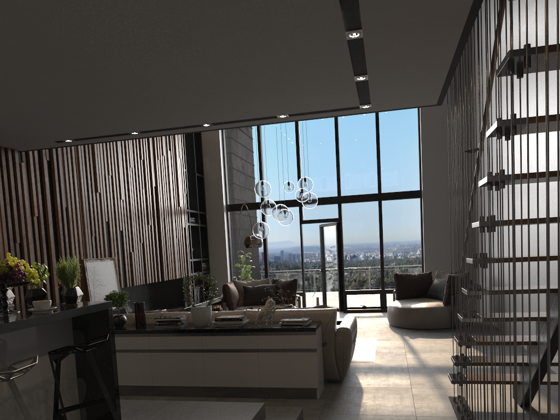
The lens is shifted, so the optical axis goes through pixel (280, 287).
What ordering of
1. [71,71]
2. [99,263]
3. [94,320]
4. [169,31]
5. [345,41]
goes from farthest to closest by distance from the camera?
[99,263] → [94,320] → [71,71] → [345,41] → [169,31]

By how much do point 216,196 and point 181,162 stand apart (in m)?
1.66

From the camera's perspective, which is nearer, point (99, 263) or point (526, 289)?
point (526, 289)

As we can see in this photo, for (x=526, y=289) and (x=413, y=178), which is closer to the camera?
(x=526, y=289)

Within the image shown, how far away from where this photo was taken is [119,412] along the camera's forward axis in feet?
11.2

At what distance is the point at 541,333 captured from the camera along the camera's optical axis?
3.45 meters

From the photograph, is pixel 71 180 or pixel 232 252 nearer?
pixel 71 180

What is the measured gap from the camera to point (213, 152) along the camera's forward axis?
35.0 feet

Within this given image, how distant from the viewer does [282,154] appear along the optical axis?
34.8ft

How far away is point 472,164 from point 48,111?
26.5ft

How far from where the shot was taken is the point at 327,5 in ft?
7.81

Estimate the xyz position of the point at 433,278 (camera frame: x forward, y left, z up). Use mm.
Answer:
(9882, -3178, 203)

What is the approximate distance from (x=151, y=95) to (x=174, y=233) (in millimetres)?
5339

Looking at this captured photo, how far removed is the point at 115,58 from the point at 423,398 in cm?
369

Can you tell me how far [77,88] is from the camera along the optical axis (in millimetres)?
3361

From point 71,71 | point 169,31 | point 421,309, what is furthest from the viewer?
point 421,309

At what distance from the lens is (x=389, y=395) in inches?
181

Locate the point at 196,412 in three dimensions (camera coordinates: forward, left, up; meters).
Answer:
(3.67, 0.64, -0.95)

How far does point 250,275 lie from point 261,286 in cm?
196

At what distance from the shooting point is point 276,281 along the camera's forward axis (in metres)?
9.27

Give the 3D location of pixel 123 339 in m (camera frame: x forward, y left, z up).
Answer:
(4.97, 1.63, -0.53)

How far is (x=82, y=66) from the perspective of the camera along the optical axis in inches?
117

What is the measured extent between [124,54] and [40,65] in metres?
0.56
